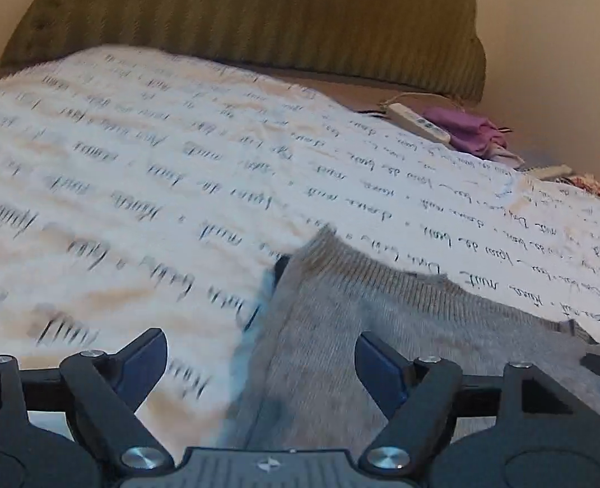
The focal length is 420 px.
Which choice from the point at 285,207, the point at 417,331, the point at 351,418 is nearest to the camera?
the point at 351,418

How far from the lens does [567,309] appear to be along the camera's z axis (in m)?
0.380

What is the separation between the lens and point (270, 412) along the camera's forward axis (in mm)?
189

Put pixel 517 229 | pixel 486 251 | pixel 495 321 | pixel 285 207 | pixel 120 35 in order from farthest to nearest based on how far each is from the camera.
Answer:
1. pixel 120 35
2. pixel 517 229
3. pixel 486 251
4. pixel 285 207
5. pixel 495 321

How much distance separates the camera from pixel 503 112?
6.558 ft

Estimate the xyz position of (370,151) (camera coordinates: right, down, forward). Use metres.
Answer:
(0.099, -0.127, 0.565)

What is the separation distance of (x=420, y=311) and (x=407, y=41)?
1.392 metres

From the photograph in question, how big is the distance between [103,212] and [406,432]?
0.885 feet

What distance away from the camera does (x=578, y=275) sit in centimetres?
46.6

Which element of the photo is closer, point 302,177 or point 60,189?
point 60,189

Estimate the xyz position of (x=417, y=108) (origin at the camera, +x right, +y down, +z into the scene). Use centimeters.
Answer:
(37.5, -42.5, 124.1)

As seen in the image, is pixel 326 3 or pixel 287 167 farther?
pixel 326 3

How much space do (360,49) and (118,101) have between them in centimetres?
102.7

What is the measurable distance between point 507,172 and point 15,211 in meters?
0.768

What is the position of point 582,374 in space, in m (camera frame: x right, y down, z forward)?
(0.227, 0.102, 0.266)

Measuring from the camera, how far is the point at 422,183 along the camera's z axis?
1.737 feet

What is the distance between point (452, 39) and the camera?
1.578 meters

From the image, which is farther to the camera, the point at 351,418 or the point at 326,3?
the point at 326,3

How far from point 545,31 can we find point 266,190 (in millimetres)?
2157

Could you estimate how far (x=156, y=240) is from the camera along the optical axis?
0.893 ft

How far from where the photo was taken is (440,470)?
0.186ft

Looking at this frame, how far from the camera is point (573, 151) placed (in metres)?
1.733

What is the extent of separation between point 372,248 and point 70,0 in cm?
77.7
